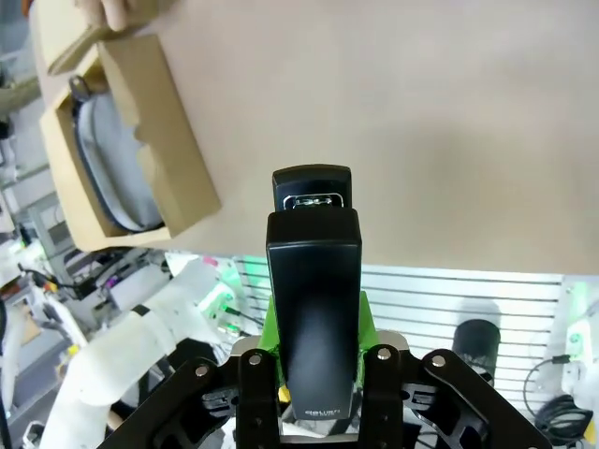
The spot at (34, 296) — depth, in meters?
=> It's about 2.347 meters away.
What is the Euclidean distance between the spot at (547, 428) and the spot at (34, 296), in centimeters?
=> Roughly 342.5 centimeters.
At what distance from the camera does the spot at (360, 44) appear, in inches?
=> 9.9 inches from the camera.
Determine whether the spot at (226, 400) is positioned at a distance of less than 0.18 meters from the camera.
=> Yes.
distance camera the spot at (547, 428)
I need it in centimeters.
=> About 45.3 centimeters from the camera.
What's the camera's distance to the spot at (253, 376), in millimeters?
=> I'd estimate 99 millimeters.
